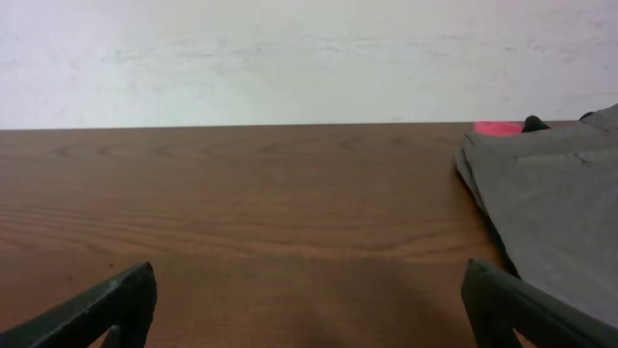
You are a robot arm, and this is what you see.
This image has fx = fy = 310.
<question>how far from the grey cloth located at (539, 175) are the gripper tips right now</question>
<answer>37.5 centimeters.</answer>
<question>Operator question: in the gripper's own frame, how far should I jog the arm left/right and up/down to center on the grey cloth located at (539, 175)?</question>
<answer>Right 26.5 centimeters / down 7.9 centimeters.</answer>
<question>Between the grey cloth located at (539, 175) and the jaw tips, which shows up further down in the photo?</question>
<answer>The jaw tips.</answer>
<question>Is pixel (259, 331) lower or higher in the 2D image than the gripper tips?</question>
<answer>Lower.</answer>
